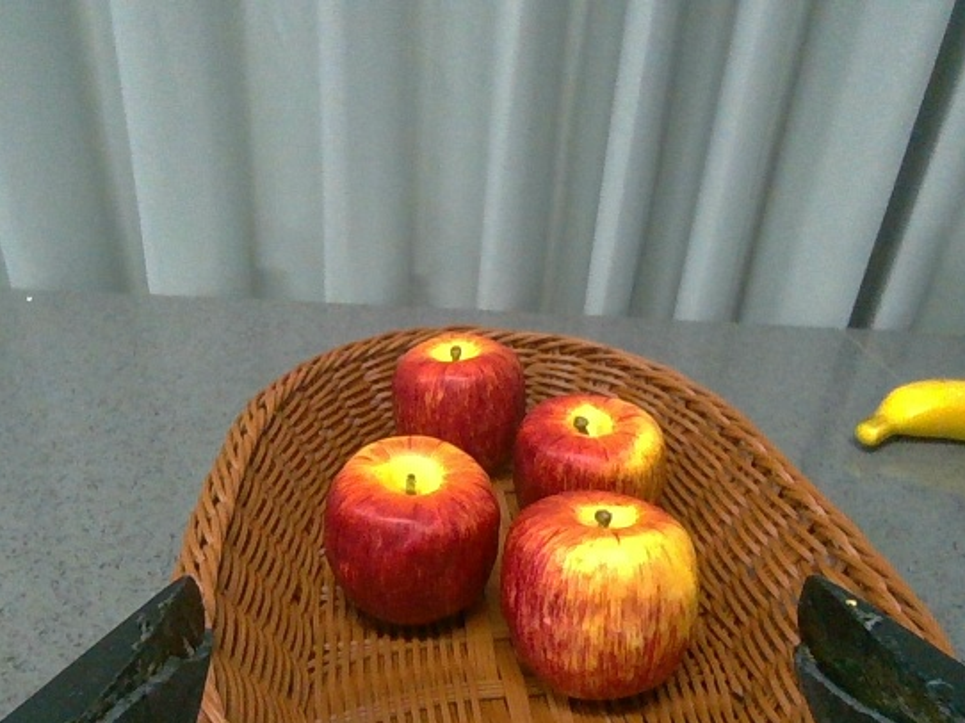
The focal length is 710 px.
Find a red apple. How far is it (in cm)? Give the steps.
Location: (577, 440)
Opposite edges: (515, 451), (665, 445)
Apparent size = sqrt((665 - 515)^2 + (451 - 445)^2) = 150 px
True size: about 6.5 cm
Depth = focal length * true size / apparent size = 710 * 6.5 / 150 = 30.8 cm
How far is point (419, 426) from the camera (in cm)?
34.8
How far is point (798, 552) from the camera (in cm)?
26.5
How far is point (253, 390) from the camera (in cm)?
49.4
